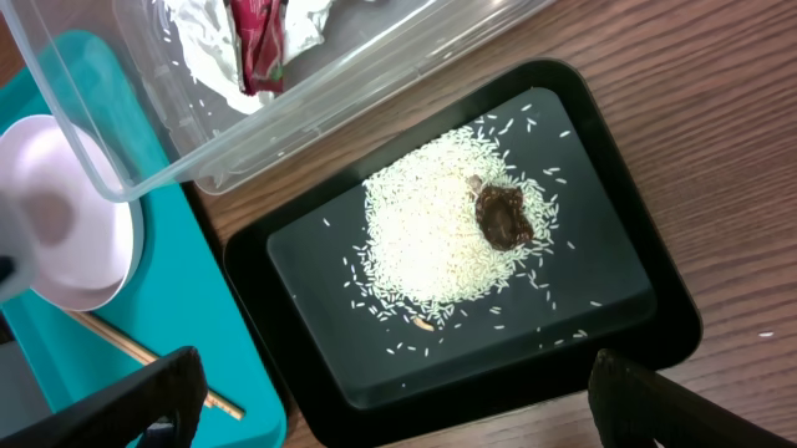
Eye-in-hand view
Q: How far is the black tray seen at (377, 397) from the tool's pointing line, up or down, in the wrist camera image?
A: Down: 19.7cm
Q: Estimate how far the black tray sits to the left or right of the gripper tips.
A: Left: 1.5cm
